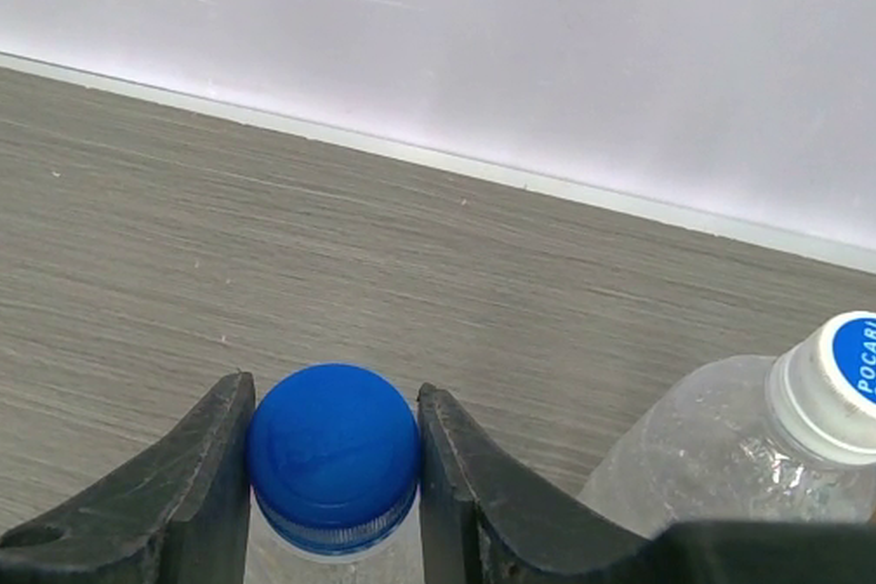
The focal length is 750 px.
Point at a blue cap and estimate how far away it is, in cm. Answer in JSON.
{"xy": [334, 431], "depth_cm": 12.5}
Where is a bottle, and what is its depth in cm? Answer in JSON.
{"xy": [763, 444], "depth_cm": 18.9}
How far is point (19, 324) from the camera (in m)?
0.399
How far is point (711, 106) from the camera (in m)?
0.400
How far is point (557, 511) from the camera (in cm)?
8.3
